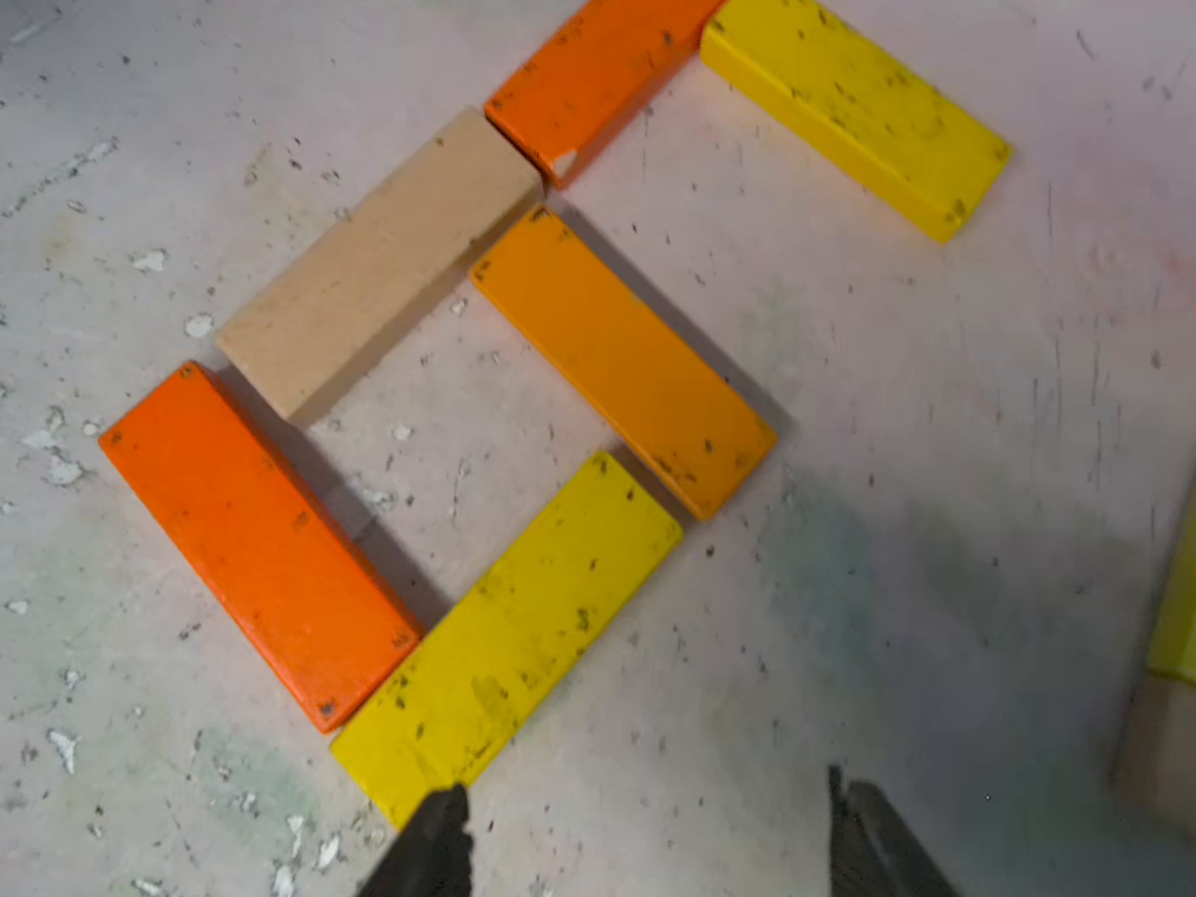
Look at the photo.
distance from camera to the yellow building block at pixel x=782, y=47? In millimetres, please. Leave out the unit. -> 230
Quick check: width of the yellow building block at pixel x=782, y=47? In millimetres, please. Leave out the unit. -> 33
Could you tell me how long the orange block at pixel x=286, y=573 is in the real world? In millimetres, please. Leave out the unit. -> 90
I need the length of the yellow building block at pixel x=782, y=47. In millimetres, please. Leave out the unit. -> 89
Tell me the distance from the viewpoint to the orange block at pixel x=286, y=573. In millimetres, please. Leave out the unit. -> 193
